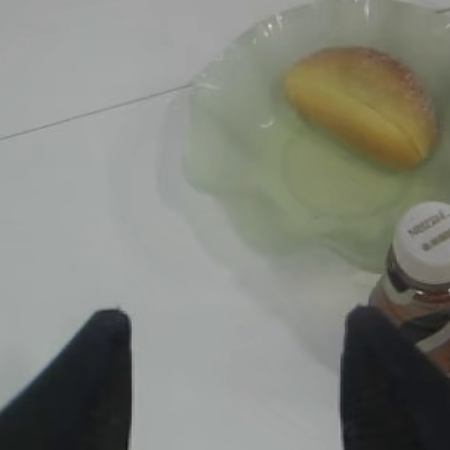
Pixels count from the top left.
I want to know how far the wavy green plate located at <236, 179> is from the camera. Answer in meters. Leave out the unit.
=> 0.492
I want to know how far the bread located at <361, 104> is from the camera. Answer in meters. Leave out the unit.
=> 0.470
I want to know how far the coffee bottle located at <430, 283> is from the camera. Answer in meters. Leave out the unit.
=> 0.303
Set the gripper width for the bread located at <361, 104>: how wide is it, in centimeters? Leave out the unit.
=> 6.4
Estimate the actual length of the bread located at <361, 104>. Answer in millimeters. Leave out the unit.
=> 107
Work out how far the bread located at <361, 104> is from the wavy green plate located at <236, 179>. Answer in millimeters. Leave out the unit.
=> 97
